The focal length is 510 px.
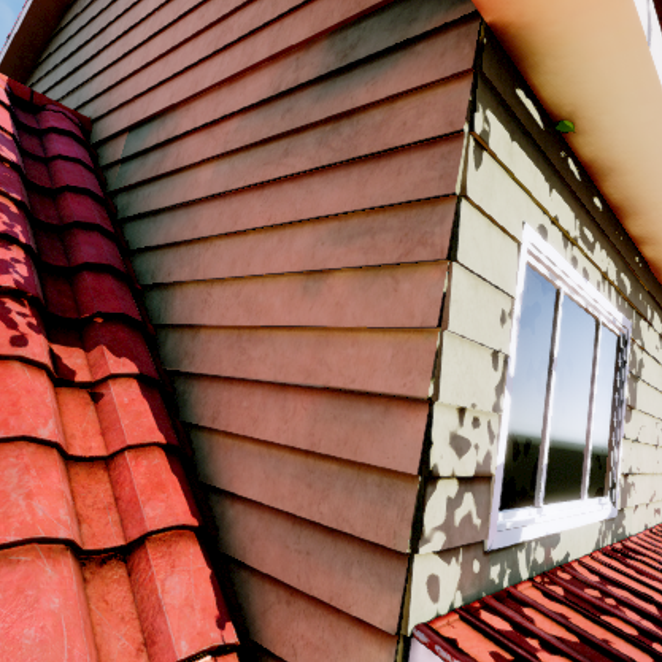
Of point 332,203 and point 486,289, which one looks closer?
point 486,289

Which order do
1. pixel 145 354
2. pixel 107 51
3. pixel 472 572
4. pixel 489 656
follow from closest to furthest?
pixel 489 656 < pixel 472 572 < pixel 145 354 < pixel 107 51

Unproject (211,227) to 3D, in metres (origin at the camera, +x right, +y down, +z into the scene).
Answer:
(-0.63, -0.56, 2.91)

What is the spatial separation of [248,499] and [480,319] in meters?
1.24

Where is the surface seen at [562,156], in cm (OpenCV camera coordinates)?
(120, -90, 248)

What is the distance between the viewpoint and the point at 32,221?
10.6 ft

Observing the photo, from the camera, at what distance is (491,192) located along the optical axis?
194 centimetres

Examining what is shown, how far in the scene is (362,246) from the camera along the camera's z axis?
2068 millimetres

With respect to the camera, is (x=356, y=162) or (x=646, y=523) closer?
(x=356, y=162)

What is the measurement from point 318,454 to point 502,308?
95 centimetres

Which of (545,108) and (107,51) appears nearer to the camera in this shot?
(545,108)

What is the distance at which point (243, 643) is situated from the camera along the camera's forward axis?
200 centimetres

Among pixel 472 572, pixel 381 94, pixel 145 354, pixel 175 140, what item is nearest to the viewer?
pixel 472 572

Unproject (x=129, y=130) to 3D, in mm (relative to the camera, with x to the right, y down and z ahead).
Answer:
(-1473, -1495, 4075)

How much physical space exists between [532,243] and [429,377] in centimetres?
95

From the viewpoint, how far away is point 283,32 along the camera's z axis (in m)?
2.84

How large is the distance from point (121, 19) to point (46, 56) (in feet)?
6.38

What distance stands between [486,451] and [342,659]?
0.89 m

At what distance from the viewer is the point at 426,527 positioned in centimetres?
165

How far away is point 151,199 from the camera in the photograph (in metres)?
3.52

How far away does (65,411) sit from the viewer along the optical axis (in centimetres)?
236

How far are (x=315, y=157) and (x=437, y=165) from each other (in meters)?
0.72

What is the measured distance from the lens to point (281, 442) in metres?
2.14
